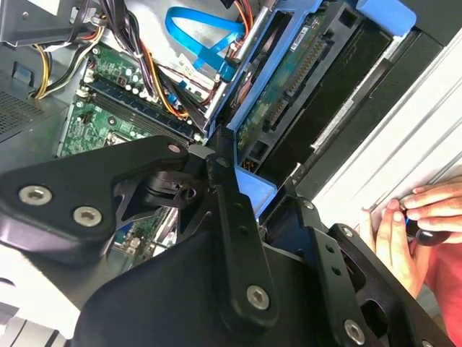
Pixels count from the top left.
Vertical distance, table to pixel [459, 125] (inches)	0.0
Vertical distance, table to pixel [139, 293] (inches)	12.6
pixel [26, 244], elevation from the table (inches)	12.4
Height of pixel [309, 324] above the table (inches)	12.4
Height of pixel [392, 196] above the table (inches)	0.0
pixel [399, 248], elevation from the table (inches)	2.0
